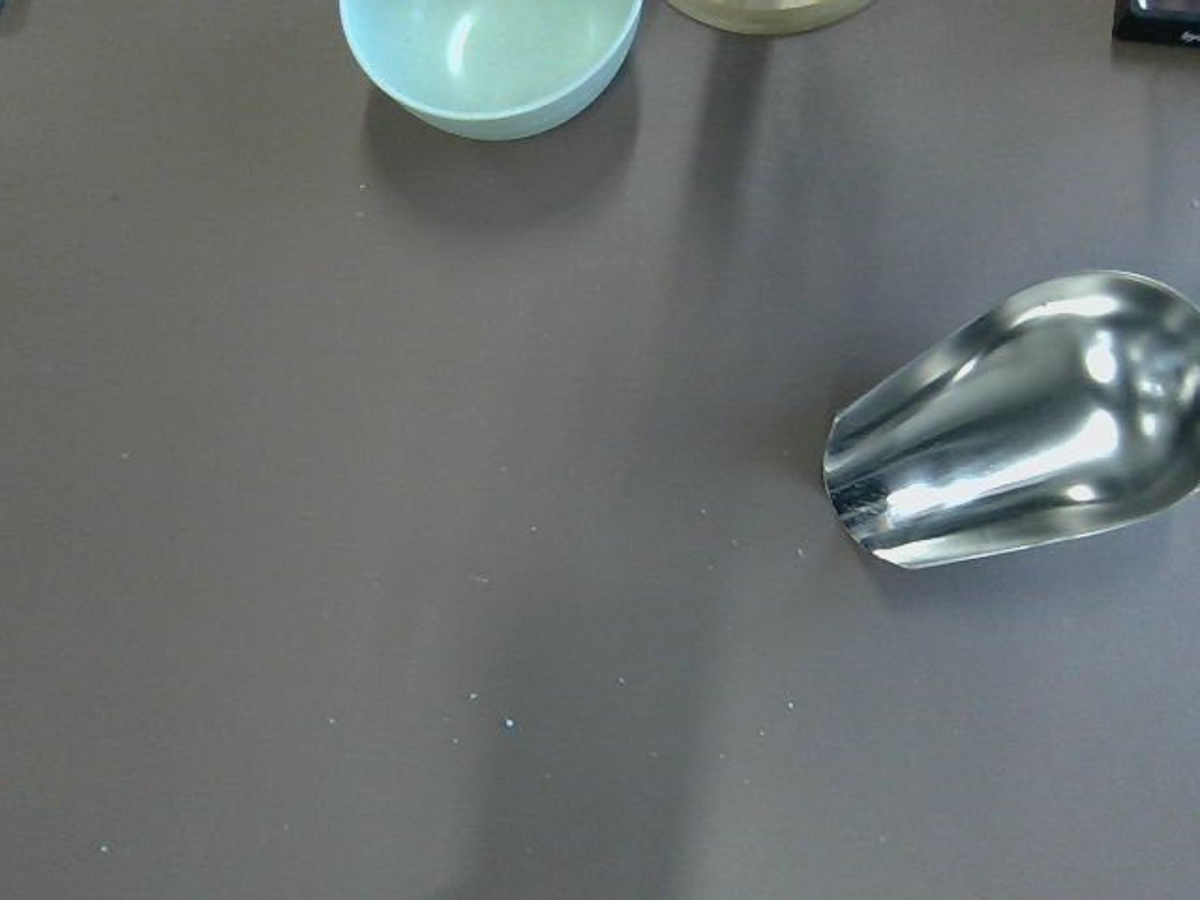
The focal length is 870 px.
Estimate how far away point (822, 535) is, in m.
0.363
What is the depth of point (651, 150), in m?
0.402
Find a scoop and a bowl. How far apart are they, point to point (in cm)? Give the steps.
Scoop: pixel (1020, 422), depth ≈ 32.8 cm
Bowl: pixel (490, 59), depth ≈ 41.7 cm
Offset in the image plane ≈ 27.7 cm
Depth offset = 41.7 − 32.8 = 8.9 cm
Straight-line distance = √(offset in the image plane² + depth offset²) = √(27.7² + 8.9²) = 29.1 cm
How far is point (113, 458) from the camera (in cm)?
41.5
